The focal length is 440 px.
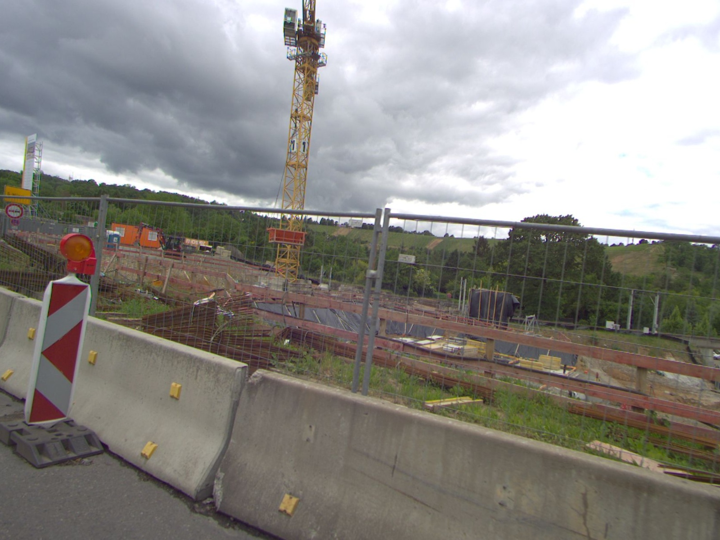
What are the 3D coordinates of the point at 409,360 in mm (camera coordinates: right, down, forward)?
(845, 1495, 7531)

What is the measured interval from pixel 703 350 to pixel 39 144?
86.5m

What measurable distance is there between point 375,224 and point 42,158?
46.0 m

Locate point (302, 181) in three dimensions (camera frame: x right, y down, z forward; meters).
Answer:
(-6.13, -9.15, 48.02)

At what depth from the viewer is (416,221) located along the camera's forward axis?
3.02 metres

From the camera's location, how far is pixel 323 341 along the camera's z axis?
301 inches

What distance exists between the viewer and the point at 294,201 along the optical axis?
155ft

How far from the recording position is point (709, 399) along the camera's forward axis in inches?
2040

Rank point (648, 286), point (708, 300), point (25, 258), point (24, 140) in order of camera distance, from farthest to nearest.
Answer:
point (24, 140) > point (25, 258) > point (648, 286) > point (708, 300)

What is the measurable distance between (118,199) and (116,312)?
5671 mm

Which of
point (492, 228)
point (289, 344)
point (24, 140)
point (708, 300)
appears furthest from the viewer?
point (24, 140)

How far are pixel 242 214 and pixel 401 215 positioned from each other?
1.57 m

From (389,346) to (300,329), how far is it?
215cm

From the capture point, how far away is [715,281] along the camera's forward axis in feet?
7.52

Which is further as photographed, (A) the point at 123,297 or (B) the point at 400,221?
(A) the point at 123,297

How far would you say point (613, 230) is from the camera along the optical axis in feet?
8.13

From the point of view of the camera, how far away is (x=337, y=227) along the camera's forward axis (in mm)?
3276

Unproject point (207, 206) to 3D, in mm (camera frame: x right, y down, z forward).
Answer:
(-1410, -565, 4173)

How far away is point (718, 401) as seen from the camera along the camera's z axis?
51096 mm

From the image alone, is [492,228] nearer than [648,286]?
No

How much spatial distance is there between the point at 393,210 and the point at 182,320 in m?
6.24

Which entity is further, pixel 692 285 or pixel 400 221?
pixel 400 221

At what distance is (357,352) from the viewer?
7.24 m
